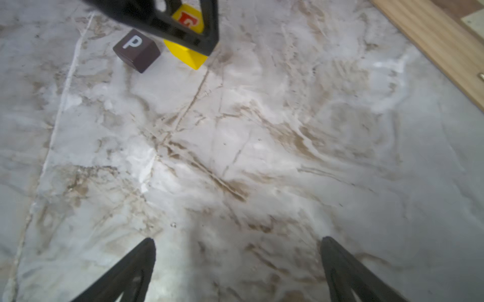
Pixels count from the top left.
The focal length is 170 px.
**Question:** What's the along-axis gap between the gripper tips and the block at (137,49)? Reply in plain English.
**Answer:** 12.1cm in the pointing direction.

**Question:** Distance and direction, both horizontal and vertical, from the gripper's aim to the block at (137,49)? Reply in plain English.
**Answer:** Translate 9.8cm left and 9.6cm up.

